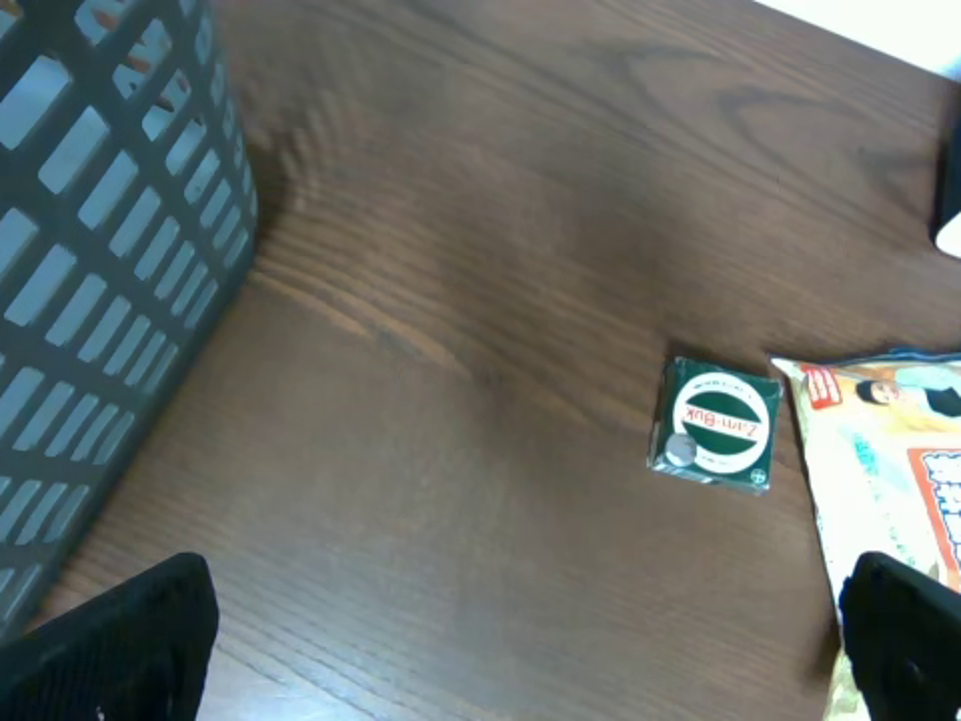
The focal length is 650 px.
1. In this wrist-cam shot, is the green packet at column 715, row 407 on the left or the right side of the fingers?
Right, judging by the image.
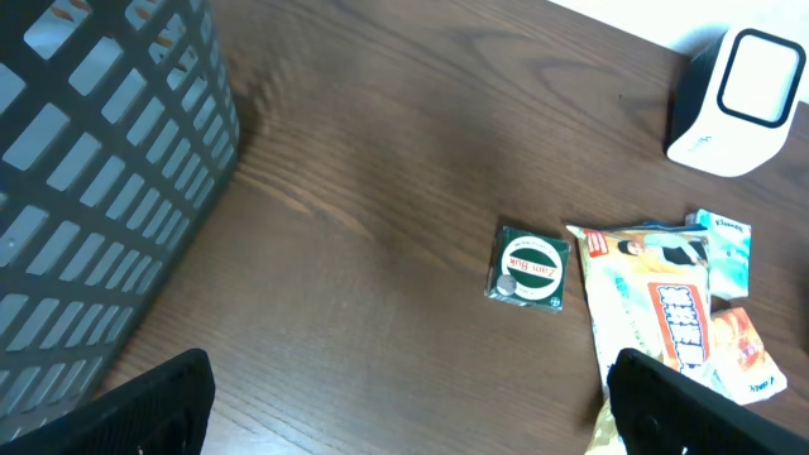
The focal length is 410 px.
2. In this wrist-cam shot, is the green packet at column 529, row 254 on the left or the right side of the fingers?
Right, judging by the image.
